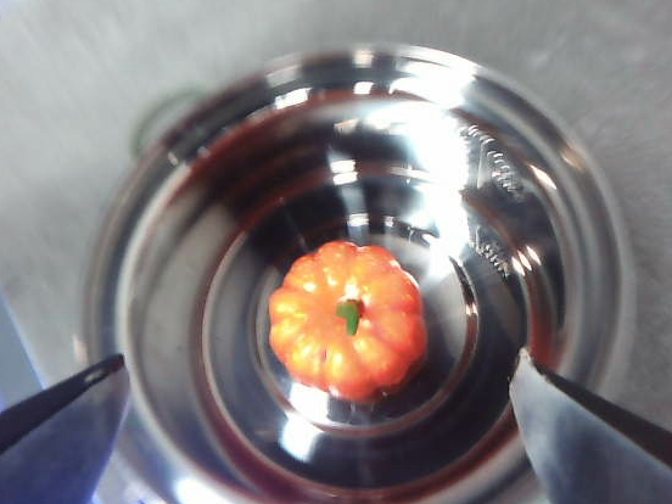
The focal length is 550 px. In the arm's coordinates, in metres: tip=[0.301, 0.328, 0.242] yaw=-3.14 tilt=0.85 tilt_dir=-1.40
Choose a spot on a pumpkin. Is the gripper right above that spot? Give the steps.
Pumpkin: pixel (348, 319)
Where the gripper would land: (378, 459)
Error right in the picture ≈ -0.008 m
Error up in the picture ≈ 0.055 m
Picture right, in the arm's axes = (cos(yaw), sin(yaw)) = (cos(-3.14), sin(-3.14)) = (-1.000, -0.002)
Picture up, in the arm's axes = (-sin(yaw), cos(yaw)) = (0.002, -1.000)
Move = error right × picture right + error up × picture up = -0.008 × (-1.000, -0.002) + 0.055 × (0.002, -1.000) = (0.008, -0.055) m
Goal = tip + move = (0.301, 0.328) + (0.008, -0.055) = (0.309, 0.273) m
Distance to move = √(0.008² + (-0.055)²) = 0.056 m
Lined up (within 0.02 m)? 0.056 ≥ 0.02, so no
